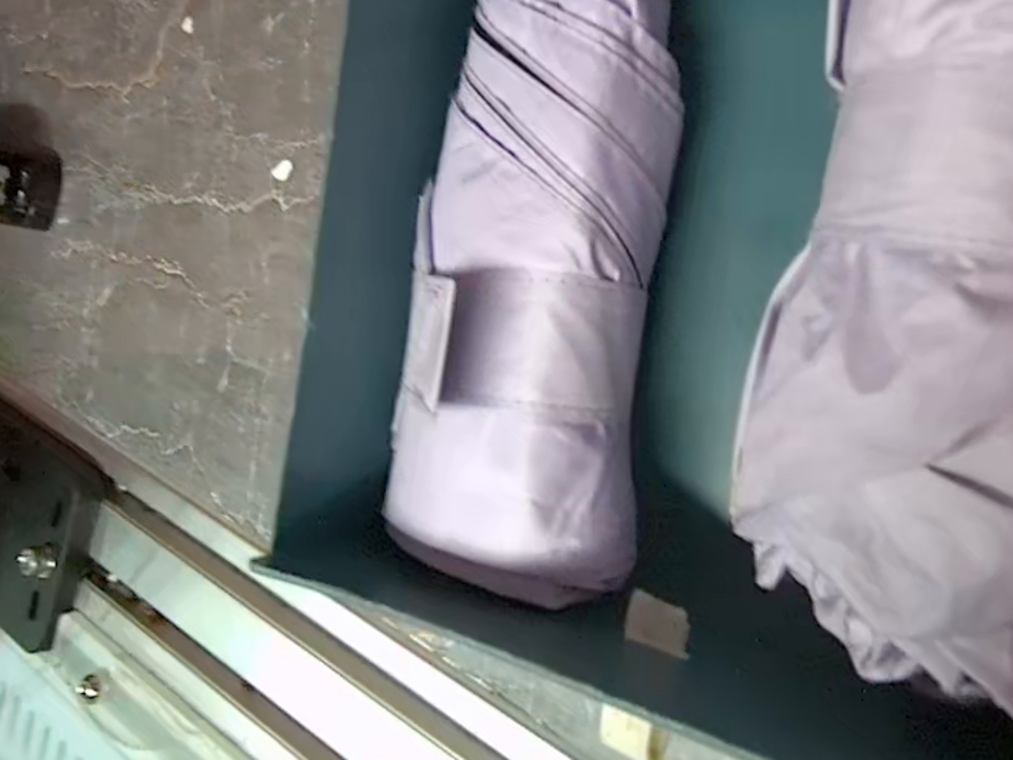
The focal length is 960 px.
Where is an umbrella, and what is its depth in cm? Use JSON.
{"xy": [510, 506], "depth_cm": 21.3}
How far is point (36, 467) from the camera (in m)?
0.372
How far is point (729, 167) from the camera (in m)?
0.239
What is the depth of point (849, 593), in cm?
16.2
